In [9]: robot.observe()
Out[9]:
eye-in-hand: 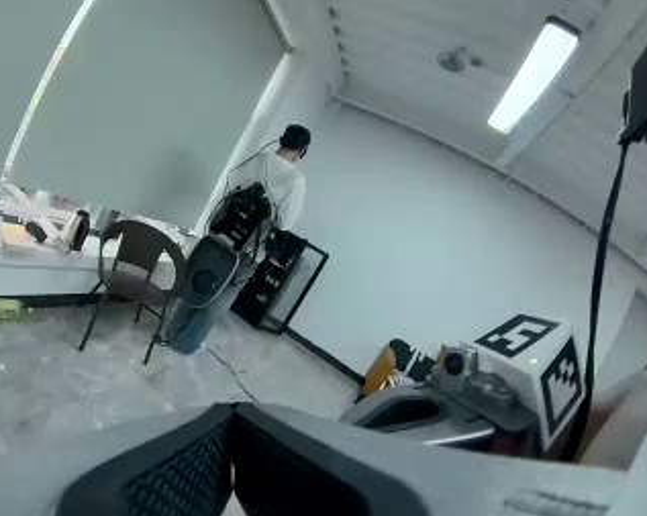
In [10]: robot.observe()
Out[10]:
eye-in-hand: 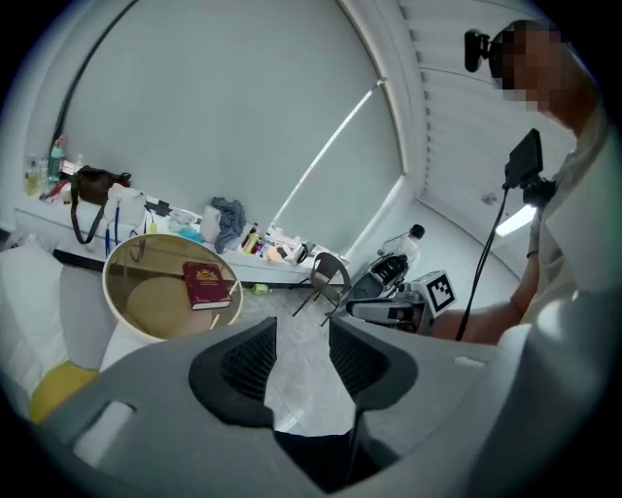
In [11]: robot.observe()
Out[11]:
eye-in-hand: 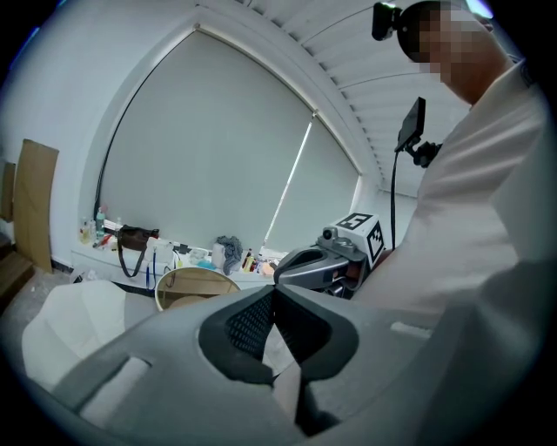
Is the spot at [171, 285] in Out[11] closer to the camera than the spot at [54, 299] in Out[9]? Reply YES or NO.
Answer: YES
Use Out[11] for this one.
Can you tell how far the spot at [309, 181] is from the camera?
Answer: 177 centimetres
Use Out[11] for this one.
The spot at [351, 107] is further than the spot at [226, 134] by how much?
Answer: 49 centimetres
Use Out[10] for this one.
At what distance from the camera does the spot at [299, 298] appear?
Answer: 182 centimetres
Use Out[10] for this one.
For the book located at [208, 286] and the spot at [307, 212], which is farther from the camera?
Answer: the spot at [307, 212]
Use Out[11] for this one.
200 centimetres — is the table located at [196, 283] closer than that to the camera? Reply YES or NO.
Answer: YES
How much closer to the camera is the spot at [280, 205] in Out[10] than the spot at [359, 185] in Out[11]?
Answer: 138 centimetres
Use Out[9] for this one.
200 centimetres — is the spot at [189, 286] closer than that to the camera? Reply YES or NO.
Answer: YES
